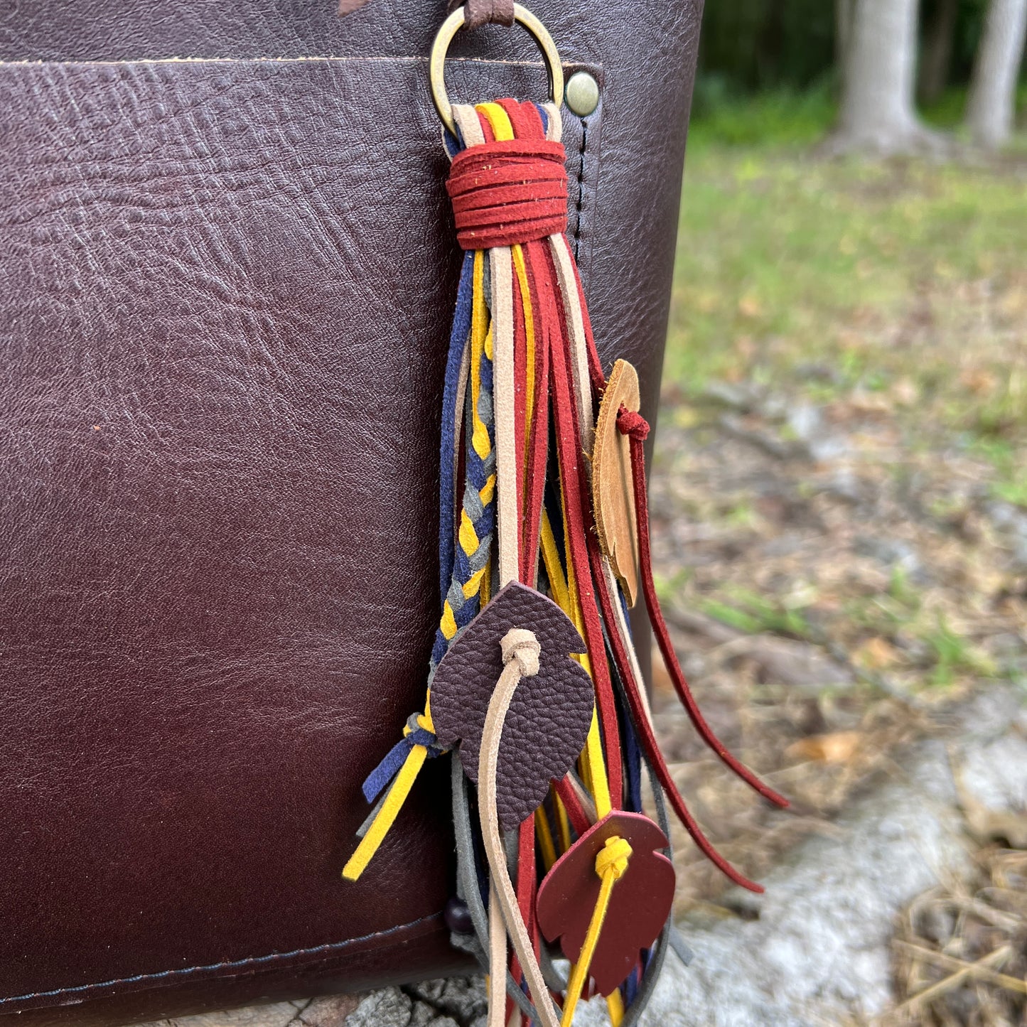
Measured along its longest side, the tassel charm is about 22cm.
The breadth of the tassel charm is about 4cm.
